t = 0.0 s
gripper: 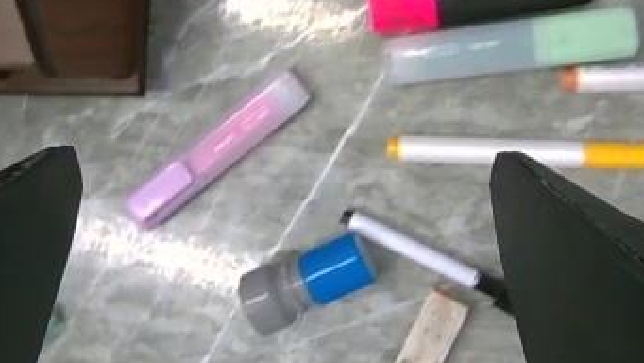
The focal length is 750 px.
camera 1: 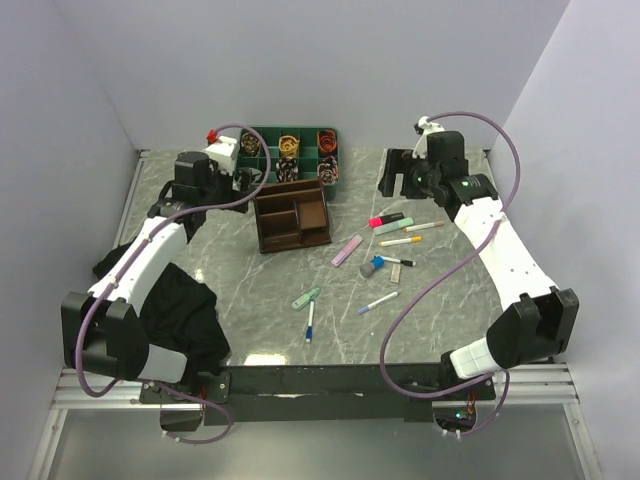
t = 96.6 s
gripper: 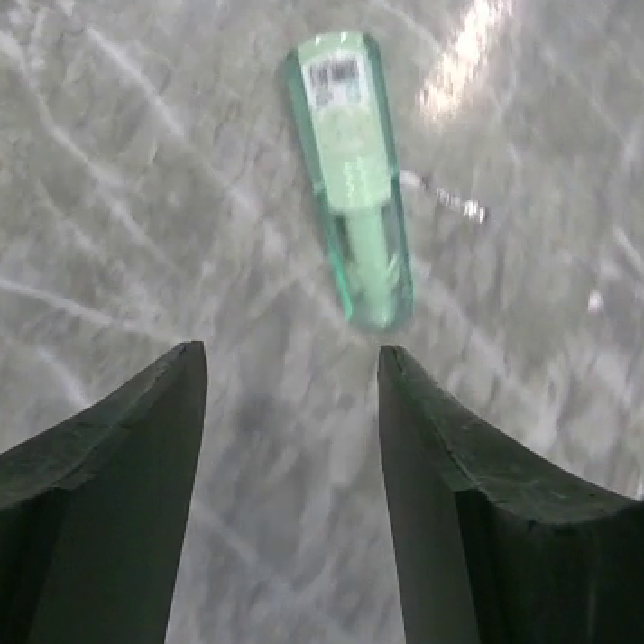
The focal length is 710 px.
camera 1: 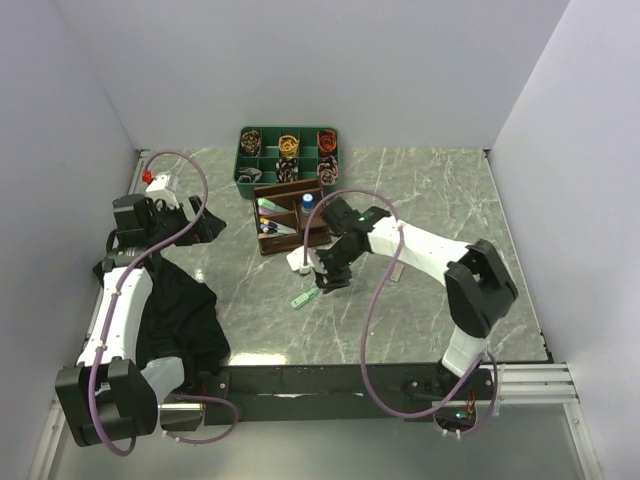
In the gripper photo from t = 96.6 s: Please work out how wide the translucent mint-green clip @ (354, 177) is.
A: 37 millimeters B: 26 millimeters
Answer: B
